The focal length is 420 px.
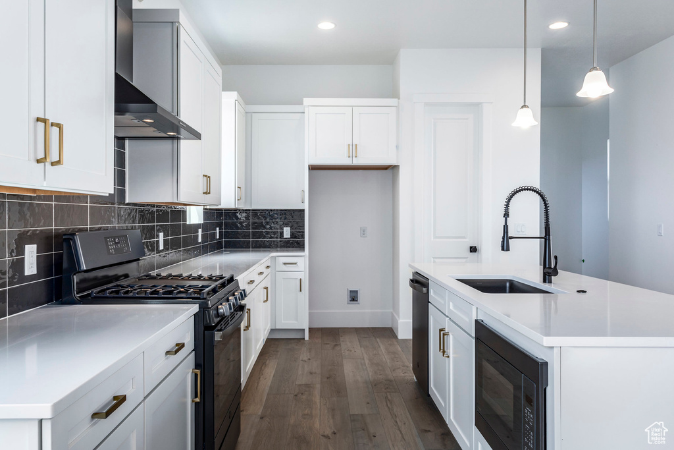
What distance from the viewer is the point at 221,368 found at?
1820mm

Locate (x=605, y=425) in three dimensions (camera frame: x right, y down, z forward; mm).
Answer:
(776, 581, 1204)

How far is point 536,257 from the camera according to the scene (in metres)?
4.10

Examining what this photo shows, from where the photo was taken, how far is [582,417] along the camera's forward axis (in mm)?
1202

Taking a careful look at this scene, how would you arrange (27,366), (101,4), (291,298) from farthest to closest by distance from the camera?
(291,298)
(101,4)
(27,366)

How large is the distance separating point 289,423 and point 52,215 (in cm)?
167

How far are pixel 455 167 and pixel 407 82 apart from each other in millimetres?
946

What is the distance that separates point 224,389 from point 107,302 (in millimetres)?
633

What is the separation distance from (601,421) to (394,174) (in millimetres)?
3338

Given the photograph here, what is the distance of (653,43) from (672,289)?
2.26 meters

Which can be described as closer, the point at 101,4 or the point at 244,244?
the point at 101,4

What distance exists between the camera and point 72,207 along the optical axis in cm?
185

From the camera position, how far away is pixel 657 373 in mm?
1197

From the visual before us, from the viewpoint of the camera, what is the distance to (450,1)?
10.3ft

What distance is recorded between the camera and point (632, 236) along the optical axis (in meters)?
4.24

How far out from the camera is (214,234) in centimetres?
411

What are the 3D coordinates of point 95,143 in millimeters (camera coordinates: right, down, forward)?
(-856, -286, 1473)

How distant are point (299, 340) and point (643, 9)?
13.1 ft

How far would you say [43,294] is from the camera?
1.68 meters

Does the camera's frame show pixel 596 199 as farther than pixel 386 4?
Yes

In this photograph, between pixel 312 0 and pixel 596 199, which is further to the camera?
pixel 596 199

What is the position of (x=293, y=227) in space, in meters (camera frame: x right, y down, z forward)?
(-0.47, 0.03, 4.47)

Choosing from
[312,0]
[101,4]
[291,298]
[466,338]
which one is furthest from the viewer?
[291,298]
